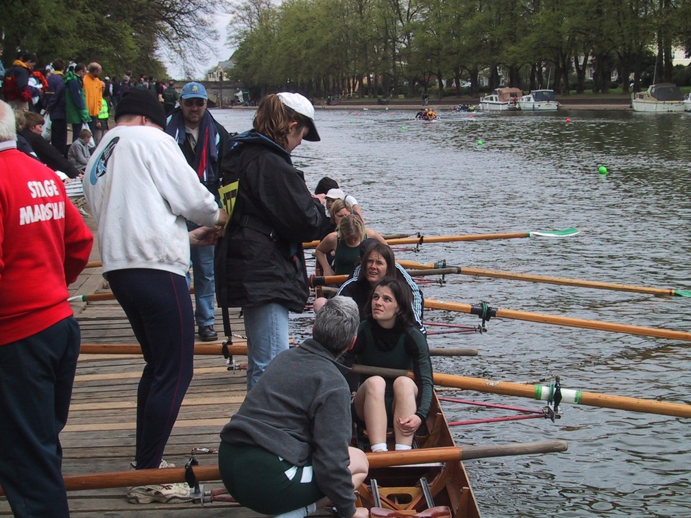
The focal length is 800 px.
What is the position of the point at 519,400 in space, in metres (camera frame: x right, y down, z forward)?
(1.69, 1.37, 7.76)

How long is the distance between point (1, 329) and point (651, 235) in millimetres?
14116

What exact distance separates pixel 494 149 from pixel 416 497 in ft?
99.5

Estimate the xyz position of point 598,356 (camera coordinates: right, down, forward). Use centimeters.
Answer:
(283, 109, 895)

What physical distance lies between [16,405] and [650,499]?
4670 mm

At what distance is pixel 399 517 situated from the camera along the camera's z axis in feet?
13.1

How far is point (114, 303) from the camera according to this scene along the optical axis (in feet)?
27.8

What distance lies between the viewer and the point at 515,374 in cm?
837

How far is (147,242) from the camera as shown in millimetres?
3578

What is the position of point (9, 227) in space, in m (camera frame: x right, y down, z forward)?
(-1.24, -0.11, 2.95)

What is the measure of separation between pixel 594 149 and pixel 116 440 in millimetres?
28777

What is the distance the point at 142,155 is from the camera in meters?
3.59

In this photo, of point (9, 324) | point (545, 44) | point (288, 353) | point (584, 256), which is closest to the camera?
point (9, 324)

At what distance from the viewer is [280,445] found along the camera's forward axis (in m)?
3.37

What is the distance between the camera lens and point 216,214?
3.85 meters

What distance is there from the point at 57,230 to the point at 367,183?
70.1ft

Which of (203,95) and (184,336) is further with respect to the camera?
(203,95)

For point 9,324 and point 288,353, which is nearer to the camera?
point 9,324

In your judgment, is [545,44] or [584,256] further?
[545,44]

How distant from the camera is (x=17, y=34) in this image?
71.5 feet

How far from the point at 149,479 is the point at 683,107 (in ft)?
181

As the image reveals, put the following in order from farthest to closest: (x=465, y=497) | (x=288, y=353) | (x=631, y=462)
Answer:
(x=631, y=462) > (x=465, y=497) > (x=288, y=353)

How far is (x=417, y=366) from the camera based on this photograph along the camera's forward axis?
508 cm
